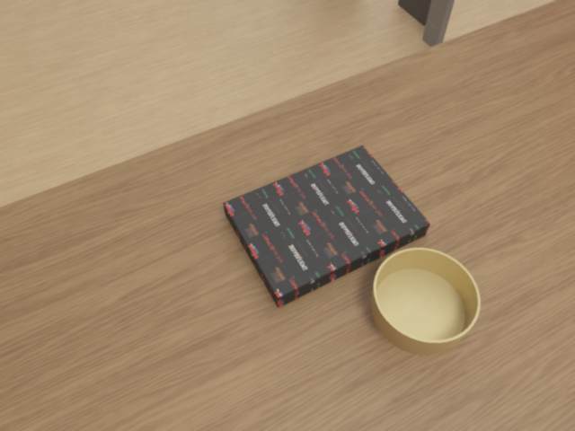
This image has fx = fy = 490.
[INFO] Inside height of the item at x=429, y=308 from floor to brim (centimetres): 3.7
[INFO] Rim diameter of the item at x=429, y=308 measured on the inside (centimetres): 10.3
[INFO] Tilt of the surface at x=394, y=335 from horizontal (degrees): 87
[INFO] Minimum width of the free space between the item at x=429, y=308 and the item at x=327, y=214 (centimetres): 2.1
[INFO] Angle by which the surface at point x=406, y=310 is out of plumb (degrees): 90
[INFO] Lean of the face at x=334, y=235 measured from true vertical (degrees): 90
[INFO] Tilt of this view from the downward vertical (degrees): 36
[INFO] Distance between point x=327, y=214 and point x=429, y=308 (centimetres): 15.6
